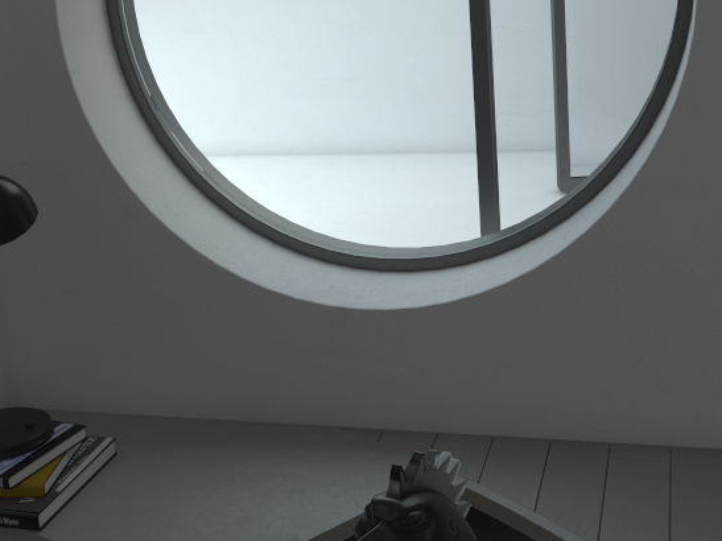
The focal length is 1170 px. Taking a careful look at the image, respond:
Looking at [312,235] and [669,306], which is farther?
[312,235]

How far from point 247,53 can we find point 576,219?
20720mm

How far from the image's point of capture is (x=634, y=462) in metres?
2.62

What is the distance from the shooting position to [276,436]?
285cm

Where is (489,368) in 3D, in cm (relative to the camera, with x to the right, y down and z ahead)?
(29, 22, 274)

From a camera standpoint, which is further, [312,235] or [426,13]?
[426,13]

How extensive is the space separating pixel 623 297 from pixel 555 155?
3733 cm

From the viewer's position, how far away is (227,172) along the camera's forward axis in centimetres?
2279

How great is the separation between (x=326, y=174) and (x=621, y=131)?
2809cm

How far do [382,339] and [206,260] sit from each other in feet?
1.53

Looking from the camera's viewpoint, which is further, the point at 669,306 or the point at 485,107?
the point at 485,107

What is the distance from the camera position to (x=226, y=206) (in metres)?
3.07

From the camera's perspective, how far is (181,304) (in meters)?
2.89

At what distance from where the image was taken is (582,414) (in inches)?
107

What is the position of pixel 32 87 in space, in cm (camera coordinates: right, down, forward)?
(-81, -45, 282)

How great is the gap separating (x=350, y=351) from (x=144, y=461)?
0.54 metres

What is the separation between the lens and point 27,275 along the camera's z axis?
2982 millimetres

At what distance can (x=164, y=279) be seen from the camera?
2.88 meters

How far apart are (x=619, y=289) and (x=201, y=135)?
68.9ft

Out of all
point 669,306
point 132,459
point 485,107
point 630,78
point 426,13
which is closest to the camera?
point 669,306

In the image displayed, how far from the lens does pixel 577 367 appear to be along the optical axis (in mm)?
2680

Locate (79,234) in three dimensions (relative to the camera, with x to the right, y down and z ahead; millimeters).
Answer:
(-703, -90, 2905)

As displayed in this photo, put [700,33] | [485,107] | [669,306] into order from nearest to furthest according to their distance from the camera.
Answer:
[700,33]
[669,306]
[485,107]
